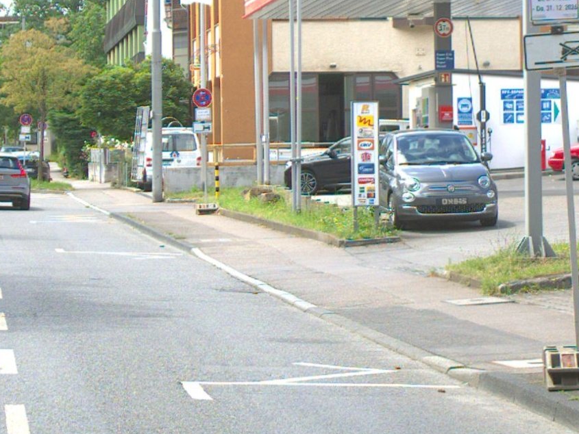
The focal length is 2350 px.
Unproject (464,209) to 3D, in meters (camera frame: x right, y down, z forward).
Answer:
(2.64, -0.12, 35.79)

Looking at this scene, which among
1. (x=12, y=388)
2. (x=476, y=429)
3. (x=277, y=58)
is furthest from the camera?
(x=277, y=58)

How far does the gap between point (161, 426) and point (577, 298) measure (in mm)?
10778

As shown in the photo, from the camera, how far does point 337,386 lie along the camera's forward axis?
15594 mm

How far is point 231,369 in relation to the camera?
16593mm

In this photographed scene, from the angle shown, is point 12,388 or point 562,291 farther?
point 562,291

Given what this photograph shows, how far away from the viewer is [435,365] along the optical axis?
17383 millimetres

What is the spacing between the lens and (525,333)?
1940 cm

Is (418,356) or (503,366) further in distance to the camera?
(418,356)

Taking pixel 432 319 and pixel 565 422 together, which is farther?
pixel 432 319

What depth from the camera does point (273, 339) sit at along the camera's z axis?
19.5 metres

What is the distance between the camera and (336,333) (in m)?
20.4

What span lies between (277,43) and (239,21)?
38.0 ft

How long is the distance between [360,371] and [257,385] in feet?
4.61

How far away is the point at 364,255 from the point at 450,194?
2964 mm

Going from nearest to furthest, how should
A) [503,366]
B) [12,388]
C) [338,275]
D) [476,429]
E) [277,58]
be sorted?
[476,429]
[12,388]
[503,366]
[338,275]
[277,58]

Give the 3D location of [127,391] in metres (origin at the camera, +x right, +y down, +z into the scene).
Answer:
(-1.02, 1.10, 14.84)

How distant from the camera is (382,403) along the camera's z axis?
14.6m

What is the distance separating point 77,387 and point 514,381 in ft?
9.22

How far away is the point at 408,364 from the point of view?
57.3ft

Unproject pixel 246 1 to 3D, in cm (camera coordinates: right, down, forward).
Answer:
(-135, -677, 7401)

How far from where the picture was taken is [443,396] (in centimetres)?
1525

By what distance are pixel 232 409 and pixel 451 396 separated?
1829mm
